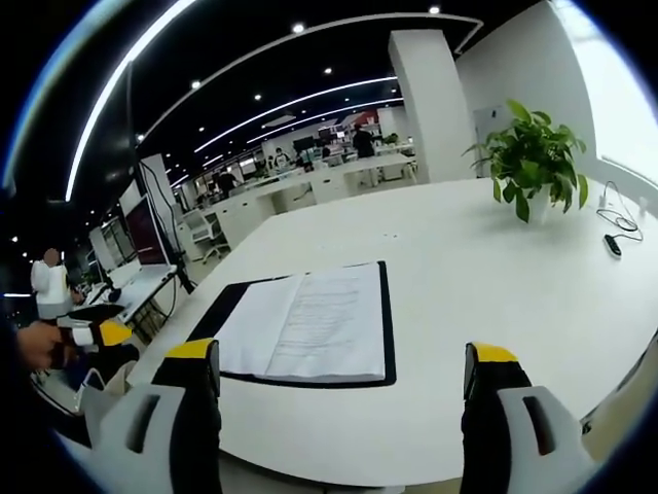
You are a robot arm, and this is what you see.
Q: From this vantage point, how far off is pixel [450, 84] in feet?
A: 6.0 feet
Q: If you stretched a string from pixel [446, 82] straight to pixel [216, 165], how long would it be in feet?
A: 19.7 feet
Q: How far from the camera would you say pixel [216, 165] is in feet?
A: 17.3 feet
Q: Please compute the straight-line distance between pixel [286, 208] and pixel [192, 303]. Use feet.
A: 9.9 feet
Q: Could you tell me how far apart pixel [450, 84] and pixel [327, 416] really are in feet?
A: 10.4 feet
Q: How big is the depth gap between pixel [286, 208] and pixel [419, 170] in feet?
A: 2.2 feet
Q: Is pixel [192, 303] more in the foreground than pixel [327, 416]? True or false?
A: false
